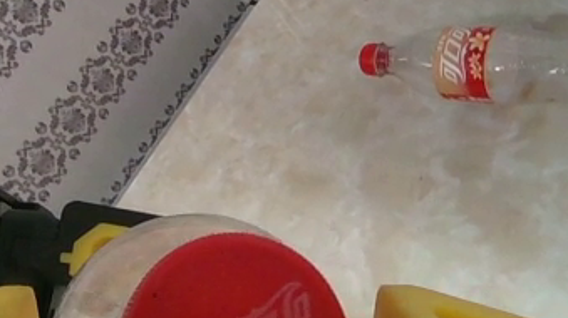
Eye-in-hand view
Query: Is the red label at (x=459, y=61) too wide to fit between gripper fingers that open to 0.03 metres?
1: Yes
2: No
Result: 1
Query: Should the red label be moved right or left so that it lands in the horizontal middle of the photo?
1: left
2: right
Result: 1
